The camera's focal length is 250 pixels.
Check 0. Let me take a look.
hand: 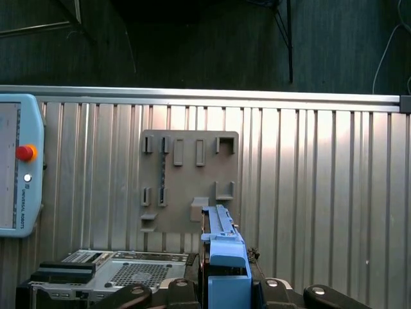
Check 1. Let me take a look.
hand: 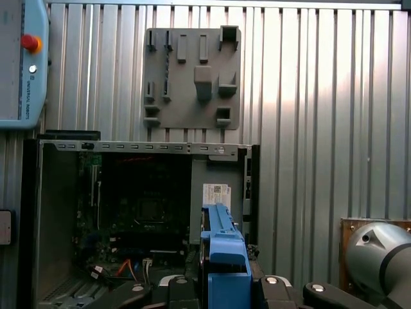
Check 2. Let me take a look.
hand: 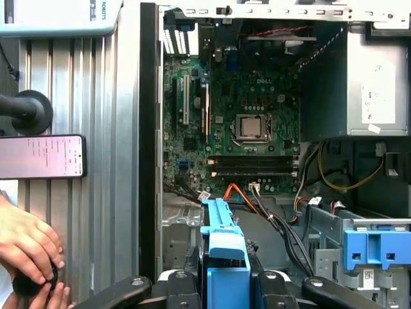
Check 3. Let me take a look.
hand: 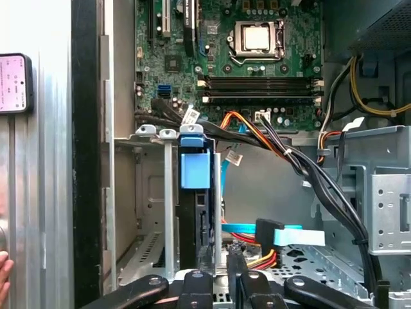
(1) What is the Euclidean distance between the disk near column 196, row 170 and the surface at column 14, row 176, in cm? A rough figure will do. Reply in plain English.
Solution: The distance separating the disk near column 196, row 170 and the surface at column 14, row 176 is roughly 30cm.
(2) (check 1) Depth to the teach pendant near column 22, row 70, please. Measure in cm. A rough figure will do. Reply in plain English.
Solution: The picture puts the teach pendant near column 22, row 70 at a depth of 52cm.
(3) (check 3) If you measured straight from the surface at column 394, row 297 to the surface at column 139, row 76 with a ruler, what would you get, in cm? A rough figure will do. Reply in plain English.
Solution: The actual distance between the surface at column 394, row 297 and the surface at column 139, row 76 is close to 33cm.
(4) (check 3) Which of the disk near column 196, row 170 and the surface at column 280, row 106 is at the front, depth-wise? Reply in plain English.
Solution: Measured from the camera, the closer of the disk near column 196, row 170 and the surface at column 280, row 106 is the disk near column 196, row 170.
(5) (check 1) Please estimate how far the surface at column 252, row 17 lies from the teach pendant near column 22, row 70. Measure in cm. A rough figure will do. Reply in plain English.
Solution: distance from the surface at column 252, row 17 to the teach pendant near column 22, row 70 is roughly 50cm
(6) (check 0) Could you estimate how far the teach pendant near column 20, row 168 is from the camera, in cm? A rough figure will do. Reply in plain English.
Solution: The distance from the camera to the teach pendant near column 20, row 168 is 51cm.
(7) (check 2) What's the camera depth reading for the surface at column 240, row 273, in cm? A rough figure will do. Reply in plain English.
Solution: The depth of the surface at column 240, row 273 is 12cm.
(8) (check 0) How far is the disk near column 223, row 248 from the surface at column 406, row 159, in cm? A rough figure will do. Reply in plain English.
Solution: The 3D distance between the disk near column 223, row 248 and the surface at column 406, row 159 comes to 59cm.
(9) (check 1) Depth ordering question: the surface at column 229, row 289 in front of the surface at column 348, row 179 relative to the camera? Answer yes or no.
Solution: yes
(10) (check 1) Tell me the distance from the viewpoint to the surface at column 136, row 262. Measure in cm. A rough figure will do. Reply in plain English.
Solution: The surface at column 136, row 262 lies at roughly 51cm from the camera.
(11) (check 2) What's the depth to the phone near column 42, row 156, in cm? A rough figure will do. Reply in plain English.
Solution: Relative to the camera, the phone near column 42, row 156 sits at a depth of 45cm.
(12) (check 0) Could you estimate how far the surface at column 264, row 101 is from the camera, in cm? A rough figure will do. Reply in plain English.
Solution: The surface at column 264, row 101 has a depth from the camera of 55cm.
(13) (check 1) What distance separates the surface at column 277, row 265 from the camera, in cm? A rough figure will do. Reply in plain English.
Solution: The camera is separated from the surface at column 277, row 265 by 54cm.
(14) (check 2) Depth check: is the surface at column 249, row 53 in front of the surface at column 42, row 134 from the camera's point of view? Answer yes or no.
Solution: yes
